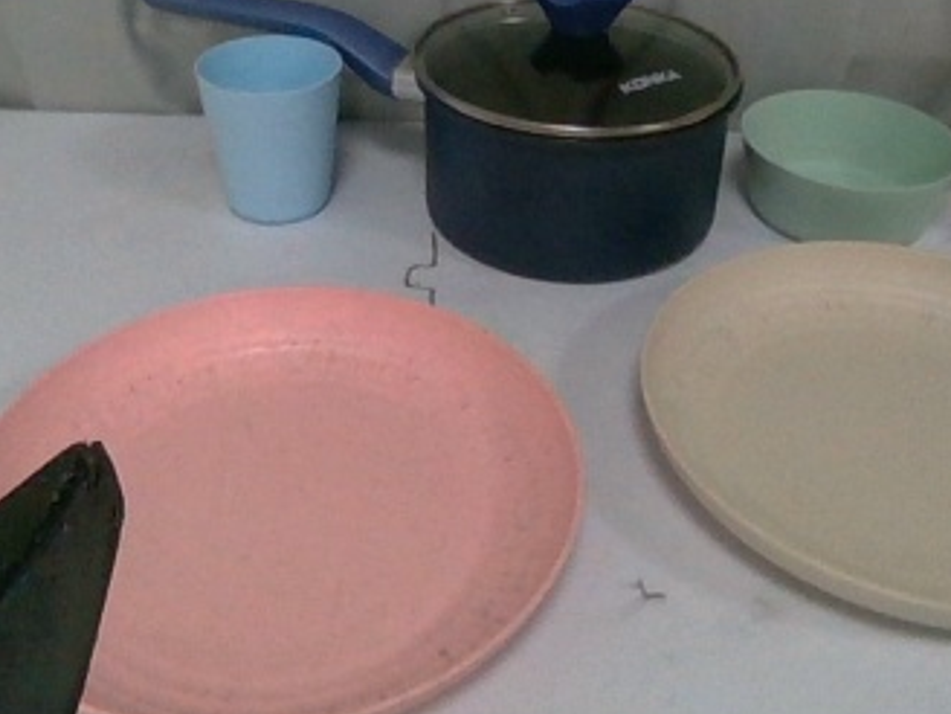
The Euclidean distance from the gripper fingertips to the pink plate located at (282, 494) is 36.7 cm.
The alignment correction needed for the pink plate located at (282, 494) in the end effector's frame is 7.8 cm to the left and 25.1 cm down.
